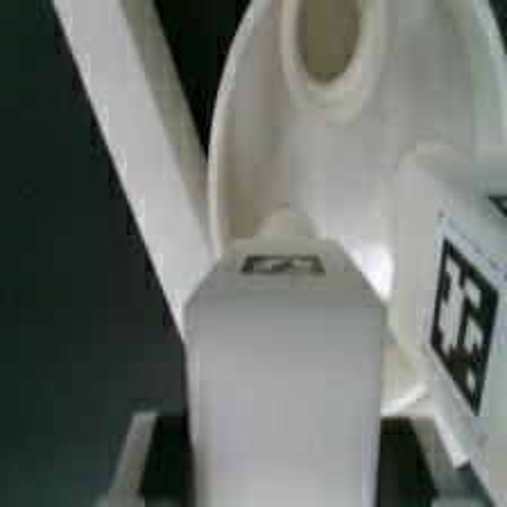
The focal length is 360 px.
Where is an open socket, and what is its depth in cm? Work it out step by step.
Position in the image: (329, 46)
Edges: (284, 62), (381, 62)
Size in pixels = 381 - 284 = 97 px
Real size ≈ 3.5 cm
Depth = focal length · real size / size in pixels = 360 · 3.5 / 97 = 13.0 cm
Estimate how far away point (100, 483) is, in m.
0.20
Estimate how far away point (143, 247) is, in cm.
16.9
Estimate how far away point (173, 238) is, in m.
0.14
